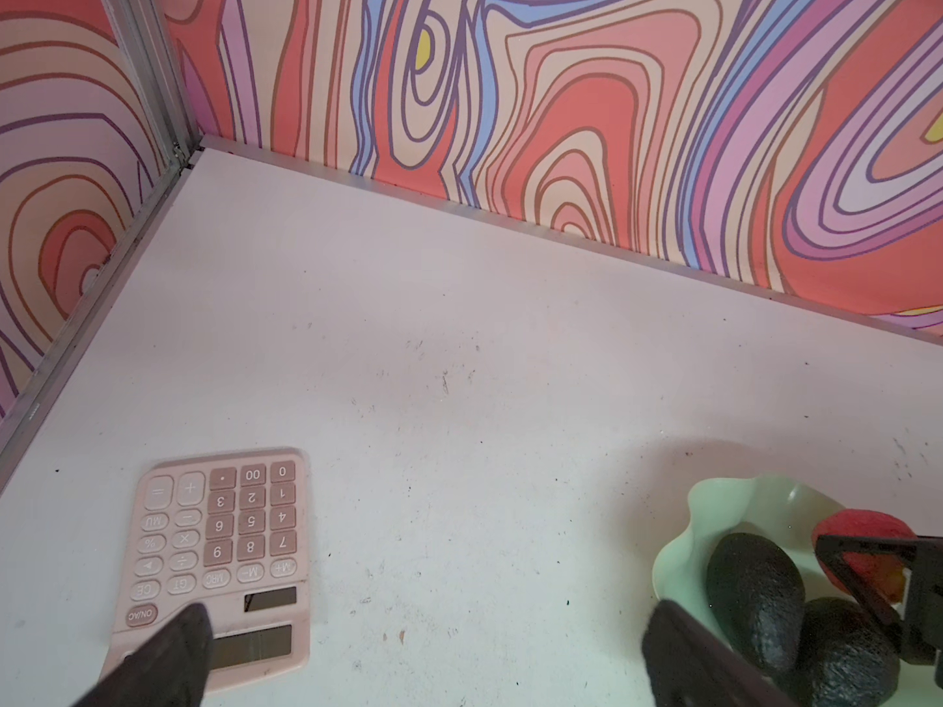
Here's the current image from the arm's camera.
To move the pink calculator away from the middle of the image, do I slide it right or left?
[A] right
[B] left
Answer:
[B]
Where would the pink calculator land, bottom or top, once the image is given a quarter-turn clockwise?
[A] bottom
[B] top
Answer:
[B]
